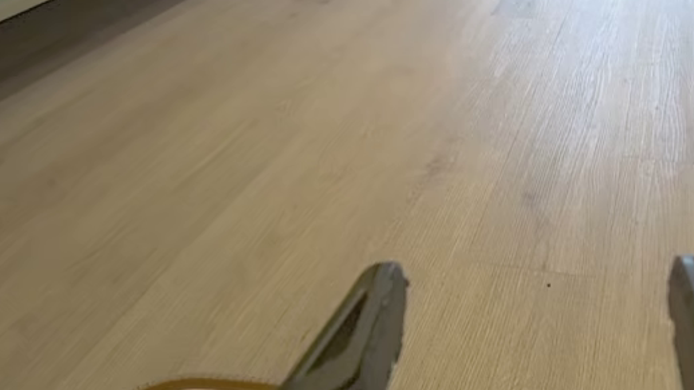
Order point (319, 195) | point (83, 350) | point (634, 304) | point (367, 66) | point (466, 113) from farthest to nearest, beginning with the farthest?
point (367, 66) > point (466, 113) > point (319, 195) > point (83, 350) > point (634, 304)

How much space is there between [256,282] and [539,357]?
377 millimetres

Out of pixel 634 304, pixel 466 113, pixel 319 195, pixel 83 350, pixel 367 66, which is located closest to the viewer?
pixel 634 304

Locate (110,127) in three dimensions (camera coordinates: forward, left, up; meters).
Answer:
(1.328, 0.404, 0.120)

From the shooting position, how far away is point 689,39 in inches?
53.72

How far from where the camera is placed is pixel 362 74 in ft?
4.593

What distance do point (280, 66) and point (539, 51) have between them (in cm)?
55.0

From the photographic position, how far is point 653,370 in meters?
0.667

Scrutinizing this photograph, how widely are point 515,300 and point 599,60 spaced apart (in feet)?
2.439

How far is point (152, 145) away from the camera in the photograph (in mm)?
1254

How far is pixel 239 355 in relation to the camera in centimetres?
80.6

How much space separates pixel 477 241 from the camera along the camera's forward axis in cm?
89.7

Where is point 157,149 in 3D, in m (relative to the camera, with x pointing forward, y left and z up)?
(1.234, 0.304, 0.076)

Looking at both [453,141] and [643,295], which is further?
[453,141]

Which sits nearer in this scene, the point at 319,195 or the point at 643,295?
the point at 643,295

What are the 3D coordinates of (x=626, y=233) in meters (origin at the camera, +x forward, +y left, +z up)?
(0.858, -0.376, -0.057)

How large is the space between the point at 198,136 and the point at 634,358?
0.847 metres

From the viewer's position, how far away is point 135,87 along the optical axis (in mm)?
1463

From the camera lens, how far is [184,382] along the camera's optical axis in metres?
0.551

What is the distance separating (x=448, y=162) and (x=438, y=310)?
336 mm

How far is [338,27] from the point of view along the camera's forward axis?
5.347 feet

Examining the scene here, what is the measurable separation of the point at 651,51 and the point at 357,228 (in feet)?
2.692
